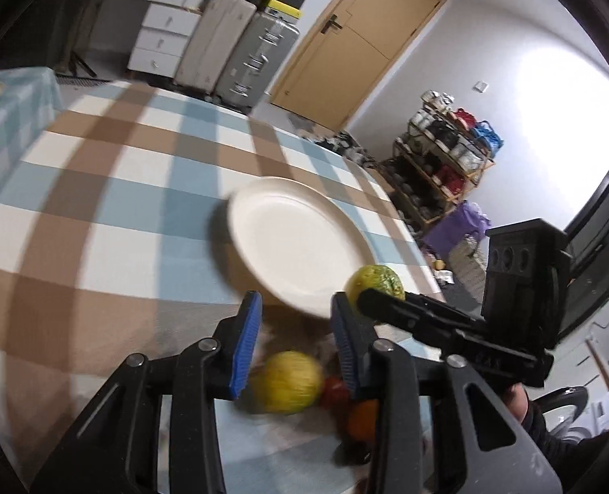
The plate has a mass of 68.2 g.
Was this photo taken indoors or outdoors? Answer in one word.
Indoors
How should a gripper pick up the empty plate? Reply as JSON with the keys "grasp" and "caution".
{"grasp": "pinch the rim from one side", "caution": "keep it level and do not squeeze hard"}
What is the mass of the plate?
The plate has a mass of 68.2 g.
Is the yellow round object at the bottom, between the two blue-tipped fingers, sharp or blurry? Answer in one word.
Blurry
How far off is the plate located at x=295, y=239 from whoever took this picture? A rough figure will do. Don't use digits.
eleven inches
